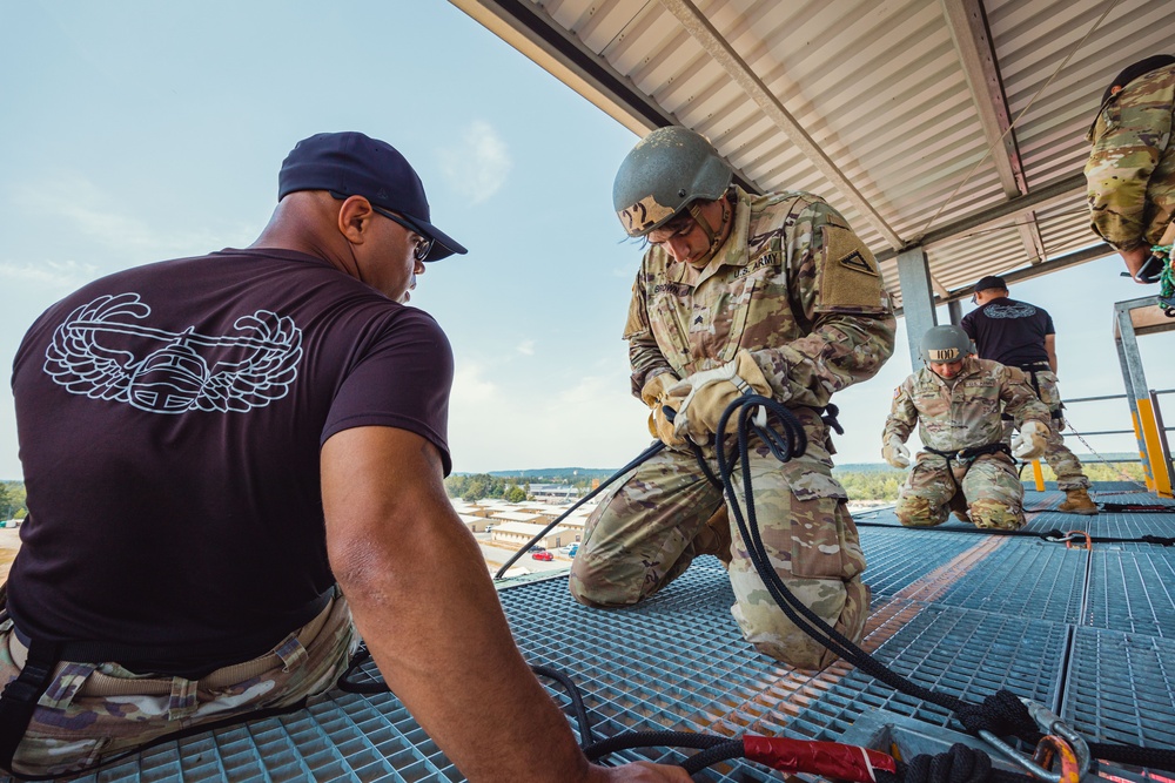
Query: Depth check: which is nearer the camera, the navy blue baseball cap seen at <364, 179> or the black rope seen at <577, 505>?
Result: the navy blue baseball cap
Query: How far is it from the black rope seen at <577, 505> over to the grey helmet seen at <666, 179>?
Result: approximately 30.9 in
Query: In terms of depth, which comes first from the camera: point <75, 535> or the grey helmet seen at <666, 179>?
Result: point <75, 535>
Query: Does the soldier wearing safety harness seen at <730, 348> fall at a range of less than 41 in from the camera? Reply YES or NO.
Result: NO
